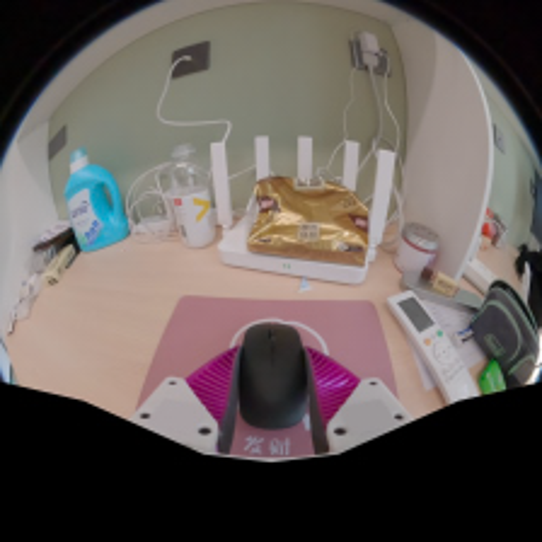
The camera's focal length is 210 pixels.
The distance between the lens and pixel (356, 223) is 24 centimetres.
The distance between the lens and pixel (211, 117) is 33 centimetres.
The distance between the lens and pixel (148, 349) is 21 centimetres.
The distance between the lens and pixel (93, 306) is 25 centimetres.
